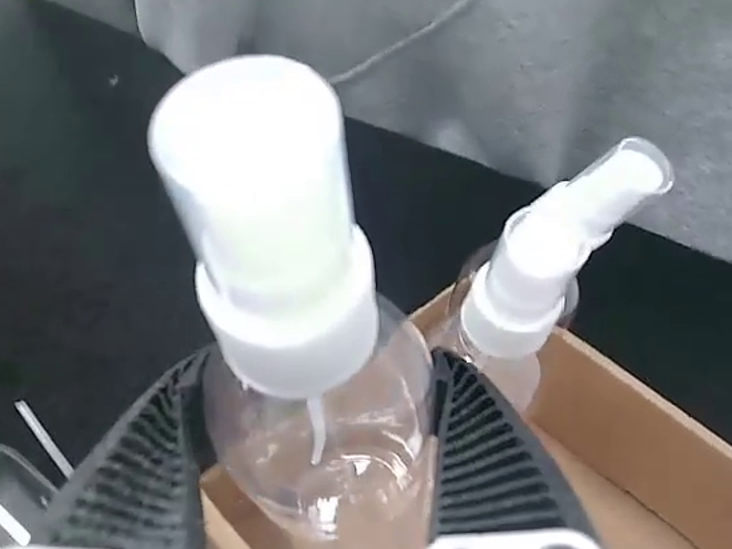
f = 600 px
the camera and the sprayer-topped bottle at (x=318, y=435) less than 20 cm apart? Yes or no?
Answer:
yes
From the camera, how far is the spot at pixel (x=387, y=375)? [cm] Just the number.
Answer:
11.1
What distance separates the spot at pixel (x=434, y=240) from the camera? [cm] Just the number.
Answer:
33.8
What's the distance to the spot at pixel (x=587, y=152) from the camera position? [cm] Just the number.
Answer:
38.1
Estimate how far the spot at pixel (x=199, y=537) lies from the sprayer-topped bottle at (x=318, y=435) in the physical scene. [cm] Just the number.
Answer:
2.7
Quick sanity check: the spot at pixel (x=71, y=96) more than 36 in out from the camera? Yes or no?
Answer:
no
